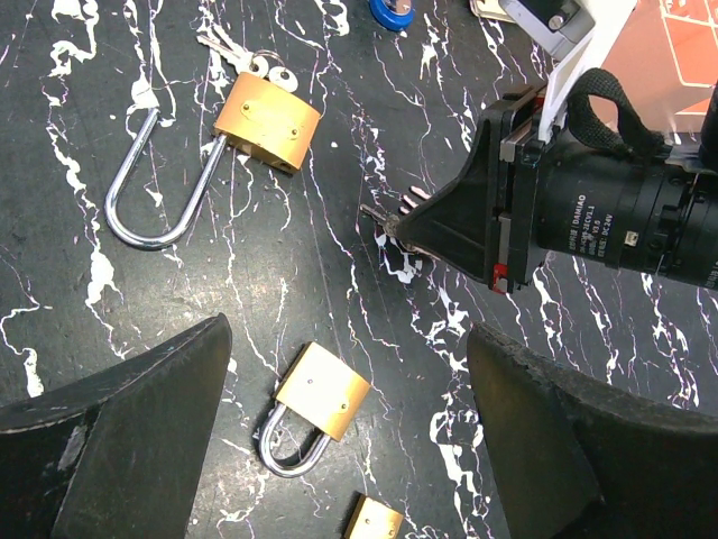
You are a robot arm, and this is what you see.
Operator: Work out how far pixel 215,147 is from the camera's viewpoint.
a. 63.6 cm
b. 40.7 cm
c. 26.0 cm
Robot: c
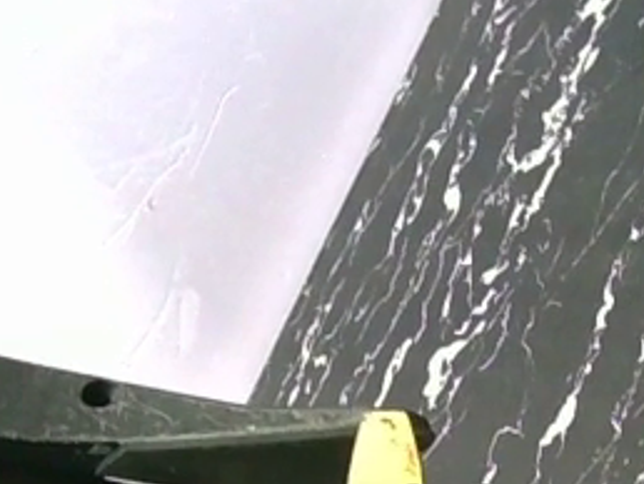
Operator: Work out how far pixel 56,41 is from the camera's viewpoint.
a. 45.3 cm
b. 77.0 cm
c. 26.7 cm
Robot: b
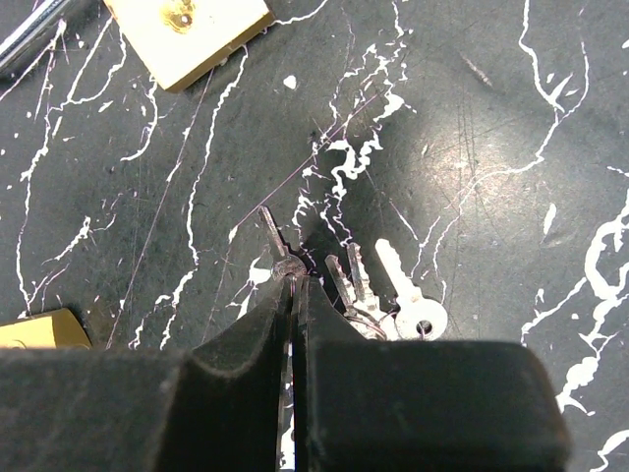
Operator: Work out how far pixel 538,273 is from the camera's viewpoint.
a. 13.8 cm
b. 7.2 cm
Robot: a
